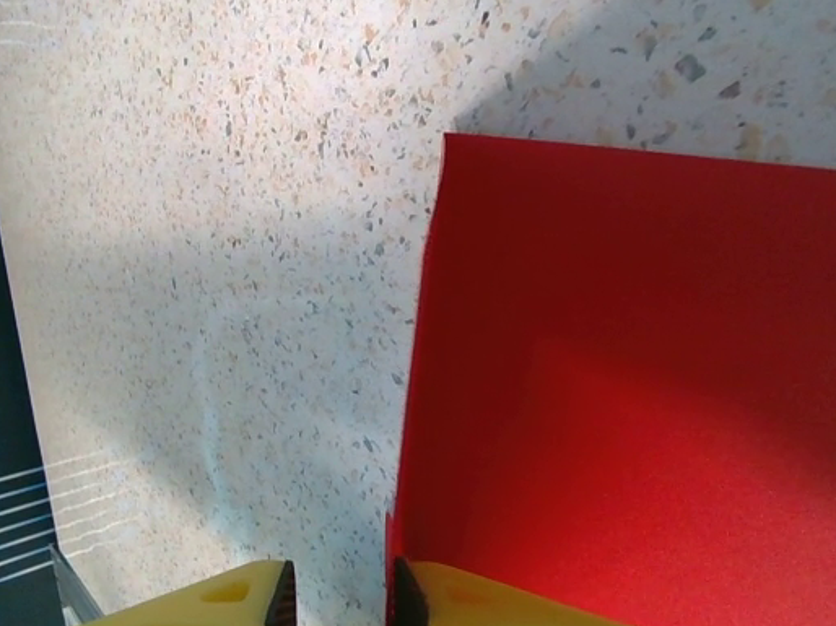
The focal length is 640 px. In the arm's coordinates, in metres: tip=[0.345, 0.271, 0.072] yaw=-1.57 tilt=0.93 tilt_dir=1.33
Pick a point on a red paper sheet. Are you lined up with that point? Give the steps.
Red paper sheet: pixel (628, 446)
Spot straight below the gripper: (578, 477)
Error right in the picture ≈ 0.009 m
Error up in the picture ≈ 0.010 m
Picture right, in the arm's axes = (cos(yaw), sin(yaw)) = (cos(-1.57), sin(-1.57)) = (0.001, -1.000)
Picture up, in the arm's axes = (-sin(yaw), cos(yaw)) = (1.000, 0.001)
Move = error right × picture right + error up × picture up = 0.009 × (0.001, -1.000) + 0.010 × (1.000, 0.001) = (0.010, -0.009) m
New position = tip + move = (0.345, 0.271) + (0.010, -0.009) = (0.355, 0.262) m
Length of the move = √(0.010² + (-0.009)²) = 0.013 m
Lined up (within 0.02 m)? 0.013 < 0.02, so yes
